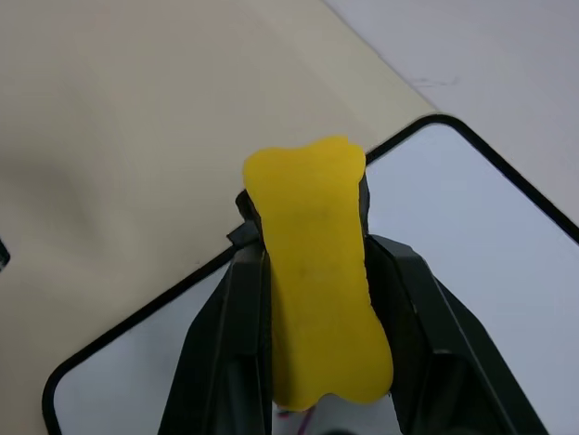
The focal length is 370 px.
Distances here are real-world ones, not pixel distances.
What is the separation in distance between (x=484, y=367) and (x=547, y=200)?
86mm

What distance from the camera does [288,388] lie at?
3.00 inches

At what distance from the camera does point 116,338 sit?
134mm

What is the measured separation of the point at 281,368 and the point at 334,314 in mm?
16

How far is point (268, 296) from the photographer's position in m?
0.08

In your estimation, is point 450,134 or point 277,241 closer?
point 277,241

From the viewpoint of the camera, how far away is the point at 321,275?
0.266ft

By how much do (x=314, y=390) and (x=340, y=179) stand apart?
4.8cm

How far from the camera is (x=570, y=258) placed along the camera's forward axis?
113 millimetres

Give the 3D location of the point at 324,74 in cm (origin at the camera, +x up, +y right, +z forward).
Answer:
(6.8, 1.7, 17.4)

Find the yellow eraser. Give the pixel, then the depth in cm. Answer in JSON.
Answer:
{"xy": [316, 266], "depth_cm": 8.2}

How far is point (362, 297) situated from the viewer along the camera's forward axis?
0.259 feet

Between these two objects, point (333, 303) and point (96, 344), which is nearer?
point (333, 303)

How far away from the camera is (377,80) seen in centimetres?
16.6

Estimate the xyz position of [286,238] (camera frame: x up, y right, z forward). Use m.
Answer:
(-0.005, -0.001, 0.085)

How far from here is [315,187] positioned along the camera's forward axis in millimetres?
90

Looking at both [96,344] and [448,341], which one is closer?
[448,341]

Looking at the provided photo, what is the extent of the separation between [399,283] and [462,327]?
1.3cm
